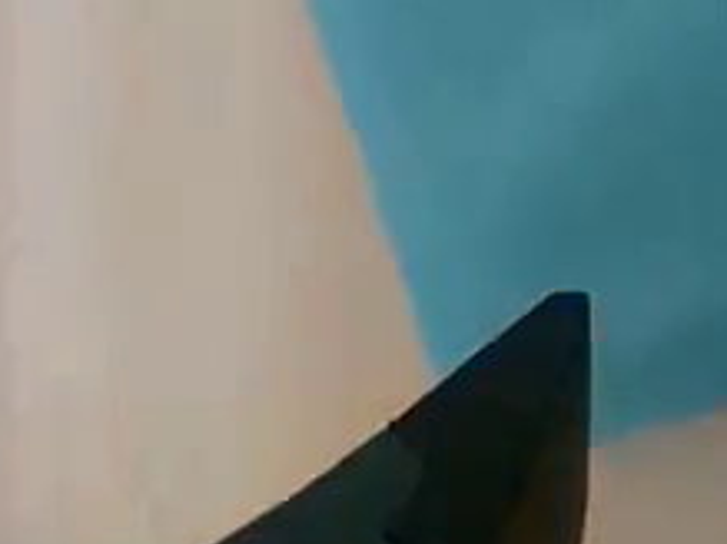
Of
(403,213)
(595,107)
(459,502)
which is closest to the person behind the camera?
(459,502)

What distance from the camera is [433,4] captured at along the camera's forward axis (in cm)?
13.1

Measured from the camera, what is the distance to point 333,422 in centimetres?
15.8

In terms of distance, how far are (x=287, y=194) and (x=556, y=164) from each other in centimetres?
4.1

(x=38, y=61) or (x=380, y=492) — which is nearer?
(x=380, y=492)

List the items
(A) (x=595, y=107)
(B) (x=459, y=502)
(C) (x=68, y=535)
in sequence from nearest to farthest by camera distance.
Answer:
(B) (x=459, y=502), (A) (x=595, y=107), (C) (x=68, y=535)

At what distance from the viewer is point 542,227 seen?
5.11 inches

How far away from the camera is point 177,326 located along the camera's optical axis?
6.68 inches

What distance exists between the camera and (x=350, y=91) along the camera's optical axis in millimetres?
141

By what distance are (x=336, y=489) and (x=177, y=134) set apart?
100 mm

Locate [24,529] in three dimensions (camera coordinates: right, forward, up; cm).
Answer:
(-5.4, 20.1, -4.2)

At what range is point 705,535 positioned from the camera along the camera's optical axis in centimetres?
13.2

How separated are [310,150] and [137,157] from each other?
0.030 meters

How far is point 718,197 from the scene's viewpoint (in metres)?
0.116

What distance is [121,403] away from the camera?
0.592 ft

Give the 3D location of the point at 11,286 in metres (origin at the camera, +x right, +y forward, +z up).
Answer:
(-0.053, 0.187, -0.002)

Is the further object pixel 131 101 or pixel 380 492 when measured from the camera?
pixel 131 101

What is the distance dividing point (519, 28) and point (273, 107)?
0.128ft

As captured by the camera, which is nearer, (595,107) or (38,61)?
(595,107)

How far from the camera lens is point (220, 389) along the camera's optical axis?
0.168 metres

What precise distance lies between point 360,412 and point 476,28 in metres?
0.057

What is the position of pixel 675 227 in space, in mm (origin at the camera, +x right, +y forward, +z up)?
(36, 120, 5)
